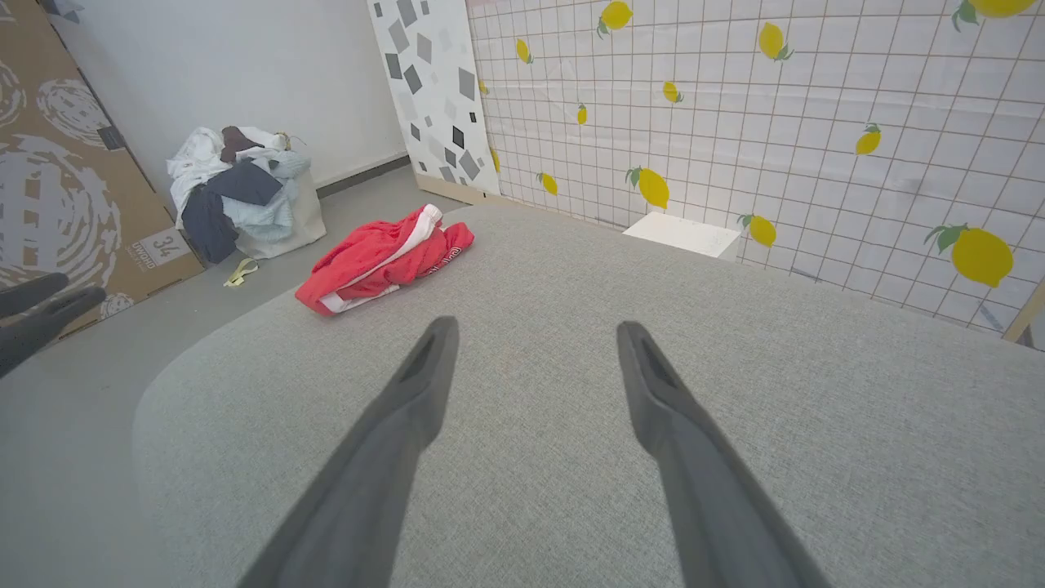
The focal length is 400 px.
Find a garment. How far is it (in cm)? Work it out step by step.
Pixel: (380, 258)
Endpoints: (296, 294), (459, 223)
Span in pixels = √((459 − 296)² + (294 − 223)²) = 178 px
Physical span ≈ 19.3 cm
Depth = focal length × physical span ÷ span in pixels = 400 × 19.3 ÷ 178 = 43.4 cm
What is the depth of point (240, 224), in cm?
134.6
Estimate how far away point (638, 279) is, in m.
0.400
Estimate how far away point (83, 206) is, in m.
1.243
